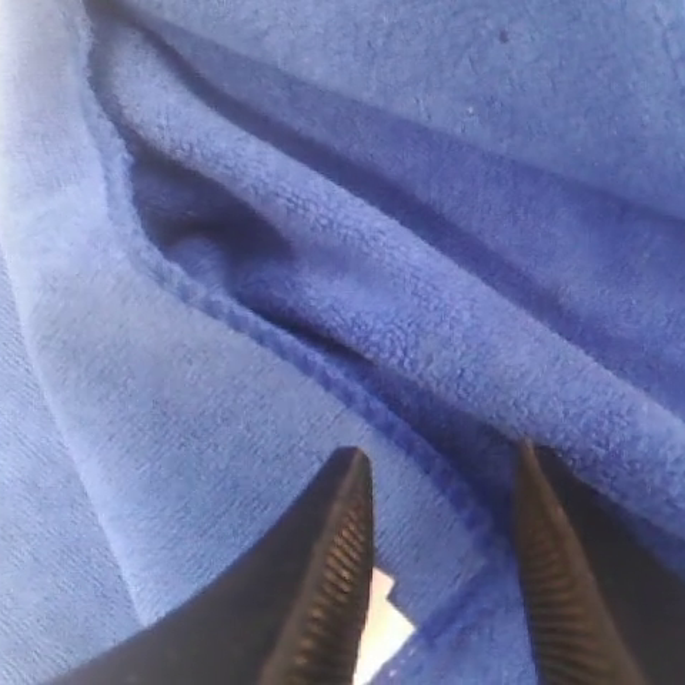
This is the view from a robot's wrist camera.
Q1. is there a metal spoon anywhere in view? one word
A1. No

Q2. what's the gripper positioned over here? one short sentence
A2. It's over rumpled blue cloth that fills nearly the whole view.

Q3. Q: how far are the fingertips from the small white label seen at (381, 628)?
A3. Measured at the fingertips, my distance to the small white label seen at (381, 628) is 0.025 m.

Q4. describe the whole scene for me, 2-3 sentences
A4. A close-up of soft blue fabric, folded and rumpled, with a stitched edge running diagonally through the view. Two dark, ridged gripper fingers reach in from the bottom. Between them, near the bottom edge, is a small pale patch that looks white to cream.

